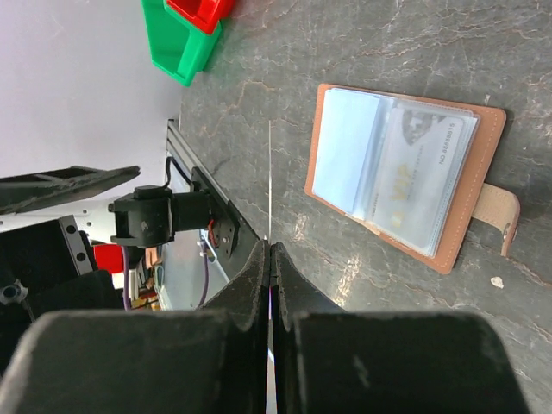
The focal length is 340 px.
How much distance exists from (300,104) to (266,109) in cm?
6.8

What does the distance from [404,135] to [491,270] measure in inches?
3.92

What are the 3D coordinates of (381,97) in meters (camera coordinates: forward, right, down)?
(0.241, 0.077, -0.079)

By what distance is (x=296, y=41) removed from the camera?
13.26 inches

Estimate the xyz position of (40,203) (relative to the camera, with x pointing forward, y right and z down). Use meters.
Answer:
(0.180, -0.126, -0.002)

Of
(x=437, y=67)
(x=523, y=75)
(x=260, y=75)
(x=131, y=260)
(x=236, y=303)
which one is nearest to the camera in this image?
(x=236, y=303)

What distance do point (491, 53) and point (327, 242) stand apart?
0.196m

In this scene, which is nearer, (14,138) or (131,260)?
(14,138)

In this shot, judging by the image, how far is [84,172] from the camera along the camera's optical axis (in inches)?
8.40

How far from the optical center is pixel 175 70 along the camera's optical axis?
53.7cm

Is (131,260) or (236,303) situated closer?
(236,303)

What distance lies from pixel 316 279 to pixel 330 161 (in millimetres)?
124

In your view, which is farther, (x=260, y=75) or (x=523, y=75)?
(x=260, y=75)

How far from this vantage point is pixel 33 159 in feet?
2.228

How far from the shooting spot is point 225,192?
1.725 ft

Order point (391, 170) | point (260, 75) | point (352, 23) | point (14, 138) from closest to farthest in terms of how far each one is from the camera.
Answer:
point (391, 170), point (352, 23), point (260, 75), point (14, 138)

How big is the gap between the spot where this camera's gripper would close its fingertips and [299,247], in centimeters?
22.0

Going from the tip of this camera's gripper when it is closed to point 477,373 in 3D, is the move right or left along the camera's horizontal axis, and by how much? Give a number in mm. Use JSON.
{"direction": "right", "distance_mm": 21}

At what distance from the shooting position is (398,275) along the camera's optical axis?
25.7 cm

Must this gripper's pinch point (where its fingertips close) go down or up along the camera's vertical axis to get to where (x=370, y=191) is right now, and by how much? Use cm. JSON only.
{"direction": "up", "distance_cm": 3.0}

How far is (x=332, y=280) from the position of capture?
0.324m

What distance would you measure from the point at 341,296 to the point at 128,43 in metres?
0.627

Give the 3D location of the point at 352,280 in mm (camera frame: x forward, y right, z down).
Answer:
(301, 69, 64)

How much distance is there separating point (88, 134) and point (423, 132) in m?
0.700

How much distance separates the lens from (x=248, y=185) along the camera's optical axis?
1.495 feet

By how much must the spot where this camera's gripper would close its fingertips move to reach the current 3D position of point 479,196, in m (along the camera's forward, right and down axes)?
(0.047, 0.123, -0.025)

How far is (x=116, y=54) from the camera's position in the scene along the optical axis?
65.0 cm
